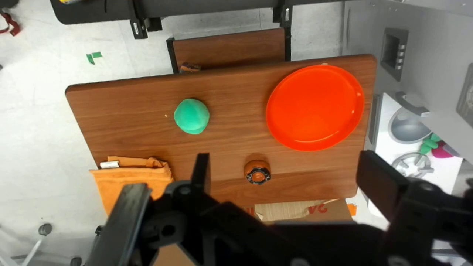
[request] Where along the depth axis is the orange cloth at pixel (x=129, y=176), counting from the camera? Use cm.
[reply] Maybe 60.8 centimeters.
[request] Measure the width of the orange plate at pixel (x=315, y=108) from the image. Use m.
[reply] Around 0.187 meters, I'd say.
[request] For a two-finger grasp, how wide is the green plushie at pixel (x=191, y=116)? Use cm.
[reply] 6.6 centimeters, roughly.
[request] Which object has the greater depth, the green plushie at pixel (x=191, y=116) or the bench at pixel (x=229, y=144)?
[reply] The bench is the farther one.
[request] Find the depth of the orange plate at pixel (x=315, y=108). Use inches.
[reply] I'd estimate 21.1 inches.
